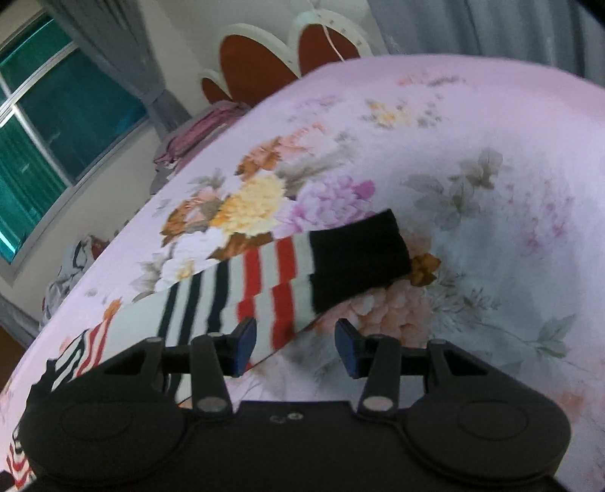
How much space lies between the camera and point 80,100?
4.068ft

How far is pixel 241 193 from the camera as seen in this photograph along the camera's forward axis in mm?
377

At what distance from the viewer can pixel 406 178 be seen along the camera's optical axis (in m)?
0.245

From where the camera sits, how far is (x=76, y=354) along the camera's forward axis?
1.030 ft

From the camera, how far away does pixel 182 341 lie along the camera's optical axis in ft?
0.784

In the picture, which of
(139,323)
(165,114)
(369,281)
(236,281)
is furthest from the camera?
(165,114)

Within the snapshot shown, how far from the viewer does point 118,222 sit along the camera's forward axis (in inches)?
63.94

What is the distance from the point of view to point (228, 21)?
101.0 centimetres

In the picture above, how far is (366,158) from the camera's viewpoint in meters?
0.293

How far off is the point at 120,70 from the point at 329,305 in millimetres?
1960

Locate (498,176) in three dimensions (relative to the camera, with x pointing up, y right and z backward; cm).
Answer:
(7.0, 17.6, -19.3)

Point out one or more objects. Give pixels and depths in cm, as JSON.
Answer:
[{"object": "black cuff", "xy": [356, 257], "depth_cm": 20.9}, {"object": "bedsheet", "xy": [492, 151], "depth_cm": 21.3}]

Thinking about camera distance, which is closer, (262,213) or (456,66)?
(262,213)

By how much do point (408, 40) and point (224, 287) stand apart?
0.746 metres

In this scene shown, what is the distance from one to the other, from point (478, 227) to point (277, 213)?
203 mm

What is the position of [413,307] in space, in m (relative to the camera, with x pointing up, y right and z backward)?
(-0.032, 0.074, -0.168)

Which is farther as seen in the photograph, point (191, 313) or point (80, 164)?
point (80, 164)

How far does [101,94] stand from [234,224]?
1.916 metres
